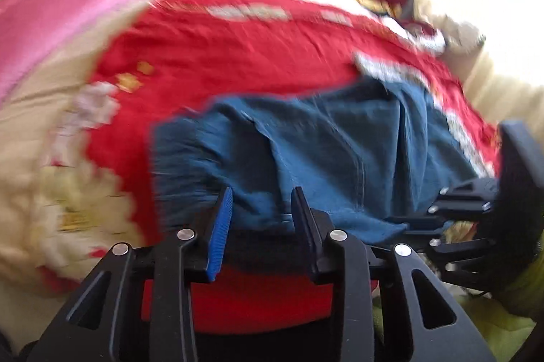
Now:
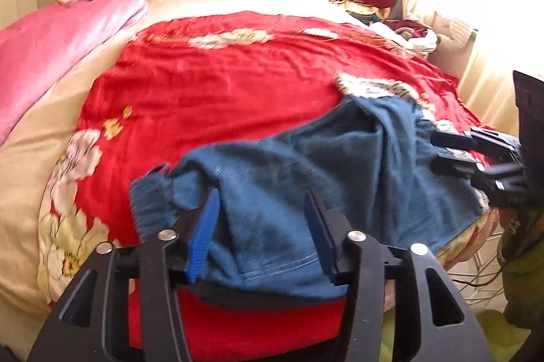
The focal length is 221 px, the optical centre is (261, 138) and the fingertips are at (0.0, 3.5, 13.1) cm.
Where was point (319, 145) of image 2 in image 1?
[342, 110]
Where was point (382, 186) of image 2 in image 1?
[400, 155]
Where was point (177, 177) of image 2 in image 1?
[203, 122]
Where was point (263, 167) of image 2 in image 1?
[289, 122]
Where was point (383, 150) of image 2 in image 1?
[401, 123]
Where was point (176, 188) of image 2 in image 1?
[203, 131]
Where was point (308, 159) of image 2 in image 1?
[332, 120]
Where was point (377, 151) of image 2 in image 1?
[396, 122]
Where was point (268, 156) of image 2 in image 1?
[294, 112]
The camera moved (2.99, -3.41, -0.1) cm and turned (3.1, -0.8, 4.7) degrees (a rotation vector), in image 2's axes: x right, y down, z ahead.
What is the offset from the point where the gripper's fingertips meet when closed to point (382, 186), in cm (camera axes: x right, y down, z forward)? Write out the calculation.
In image 1: (400, 155)
Lens distortion: too large to triangulate
Depth ≈ 21.8 cm
Right of the camera ≈ 13.5 cm
Down from the camera ≈ 5.4 cm
From the fingertips = (right, down, depth) - fingertips = (13.5, 5.4, 21.8) - (0.0, 3.5, 13.1) = (13.5, 1.9, 8.7) cm
Between the fingers? no
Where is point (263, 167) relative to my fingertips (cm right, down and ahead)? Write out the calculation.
In image 1: (289, 122)
Lens distortion: small
With the camera's turn undone = (289, 122) rotated by (-3.1, 0.8, -4.7) degrees = (291, 132)
Disparity in y = 132 - 167 = -35 px
Pixels from centre = 132 - 138 = -6 px
Depth = (focal length × move down - pixels from centre × move ahead) / disparity = (221 × (-3.41) - (-6) × (-0.1)) / (-35) = (-753.61 - 0.6) / (-35) = -754.21 / (-35) = 21.5 cm
Right of the camera = (x - centre x) × depth / focal length = (263 - 261) × 21.5 / 221 = 0.2 cm
Down from the camera = (y - centre y) × depth / focal length = (167 - 138) × 21.5 / 221 = 2.8 cm
From the fingertips = (right, down, depth) - fingertips = (0.2, 2.8, 21.5) - (0.0, 3.5, 13.1) = (0.2, -0.7, 8.4) cm
Between the fingers? no
